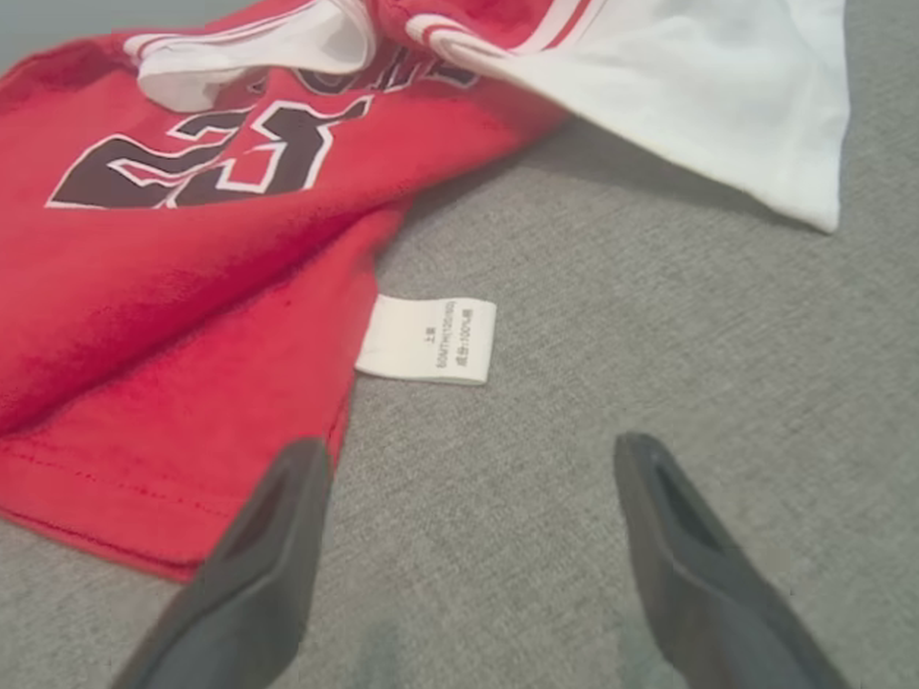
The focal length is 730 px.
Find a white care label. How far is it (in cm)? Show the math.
Position in the image: (430, 334)
Edge pixels: (367, 332), (493, 344)
Size in the image = √((493 − 367)² + (344 − 332)²) = 127 px
Physical size ≈ 3.1 cm
Distance from the camera = focal length × physical size ÷ size in the image = 730 × 3.1 ÷ 127 = 17.8 cm
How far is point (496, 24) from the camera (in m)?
0.238
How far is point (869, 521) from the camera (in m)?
0.145
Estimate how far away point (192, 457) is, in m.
0.154
